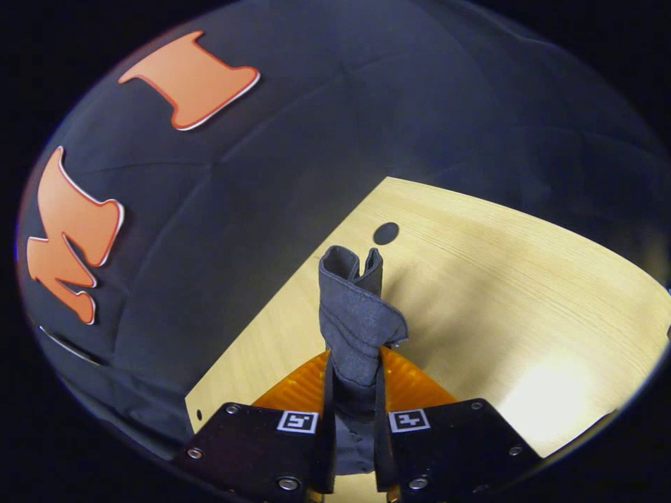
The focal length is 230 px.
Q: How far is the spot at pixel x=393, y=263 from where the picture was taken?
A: 37.0 centimeters
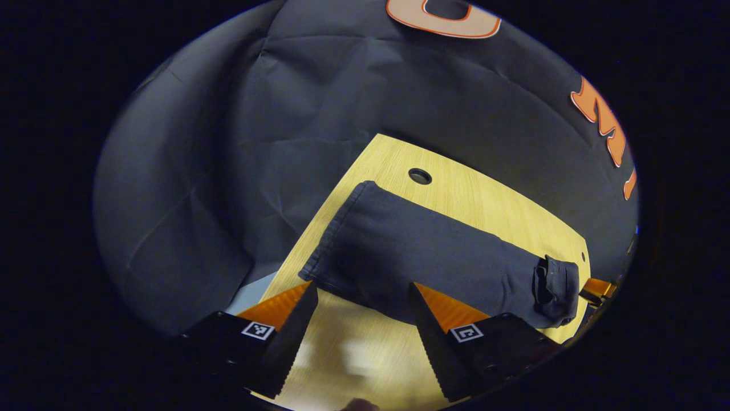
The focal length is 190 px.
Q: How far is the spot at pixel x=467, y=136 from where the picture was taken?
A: 28.2 centimeters
